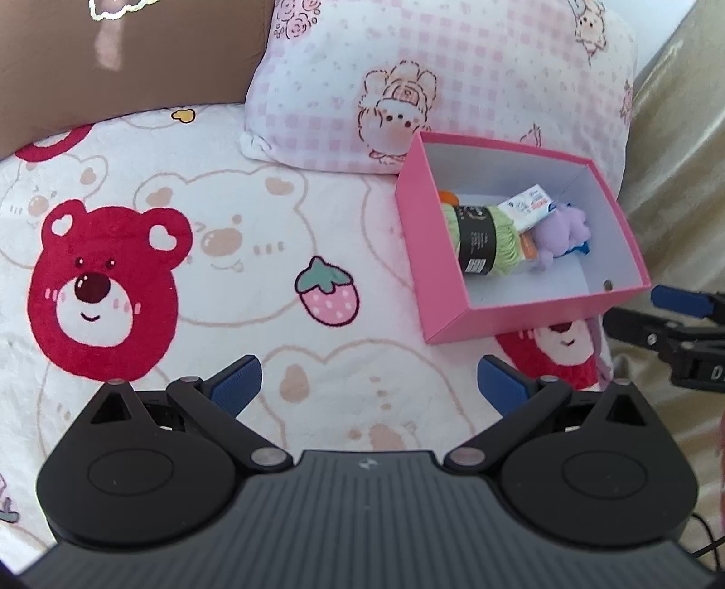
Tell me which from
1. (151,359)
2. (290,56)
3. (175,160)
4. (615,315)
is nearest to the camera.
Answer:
(615,315)

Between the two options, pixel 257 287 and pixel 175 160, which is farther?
pixel 175 160

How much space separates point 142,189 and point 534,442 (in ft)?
1.501

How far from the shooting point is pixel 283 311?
0.334 meters

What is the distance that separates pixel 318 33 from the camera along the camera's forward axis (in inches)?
12.83

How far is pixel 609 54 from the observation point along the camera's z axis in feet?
1.124

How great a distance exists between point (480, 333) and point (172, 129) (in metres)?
0.483

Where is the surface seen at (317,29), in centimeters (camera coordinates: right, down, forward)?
(-5.9, -30.1, 32.3)

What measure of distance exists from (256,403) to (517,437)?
272mm

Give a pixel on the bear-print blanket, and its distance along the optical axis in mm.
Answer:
[217,280], 333 mm

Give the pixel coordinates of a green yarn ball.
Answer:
(480, 236)

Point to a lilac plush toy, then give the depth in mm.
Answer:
(560,231), 389 mm

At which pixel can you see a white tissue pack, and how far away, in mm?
[528,205], 380 mm

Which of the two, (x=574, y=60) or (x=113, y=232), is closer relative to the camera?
(x=113, y=232)

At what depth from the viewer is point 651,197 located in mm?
550

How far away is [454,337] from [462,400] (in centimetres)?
6.7

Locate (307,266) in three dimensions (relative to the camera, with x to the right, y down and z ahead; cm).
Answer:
(-6.3, -1.5, 36.1)

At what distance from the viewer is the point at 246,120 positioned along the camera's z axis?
1.283ft

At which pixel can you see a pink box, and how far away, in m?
(409,226), 0.377 m

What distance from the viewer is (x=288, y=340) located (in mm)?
322

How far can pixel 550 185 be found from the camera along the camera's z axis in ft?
1.449

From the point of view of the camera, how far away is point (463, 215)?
13.57 inches
